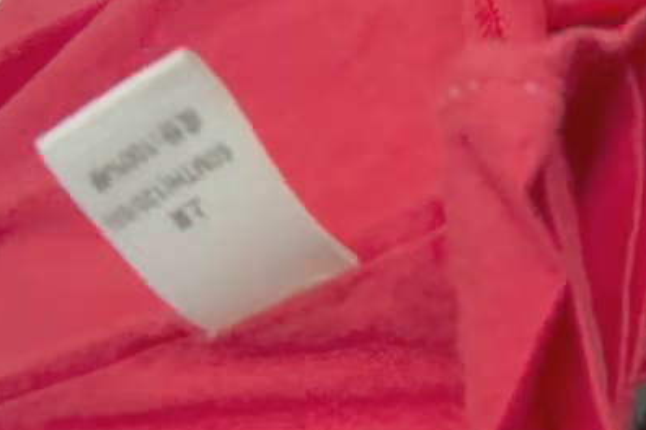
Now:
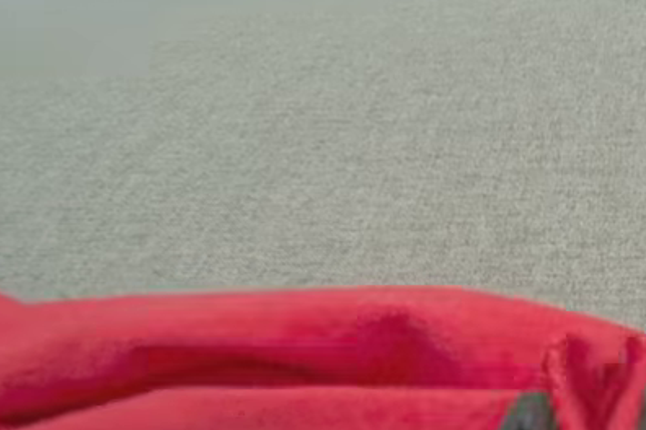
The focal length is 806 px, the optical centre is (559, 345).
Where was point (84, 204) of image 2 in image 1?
hidden
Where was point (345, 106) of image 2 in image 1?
out of view
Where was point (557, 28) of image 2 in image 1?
out of view
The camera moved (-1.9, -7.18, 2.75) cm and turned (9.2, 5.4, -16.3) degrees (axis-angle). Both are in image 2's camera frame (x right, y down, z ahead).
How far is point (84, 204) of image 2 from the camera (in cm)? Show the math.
Match in image 1: hidden, so can't triangulate
Depth by eye ≈ 24.5 cm
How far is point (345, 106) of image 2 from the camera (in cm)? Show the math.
Match in image 1: out of view, so can't triangulate
Depth by eye ≈ 27.2 cm
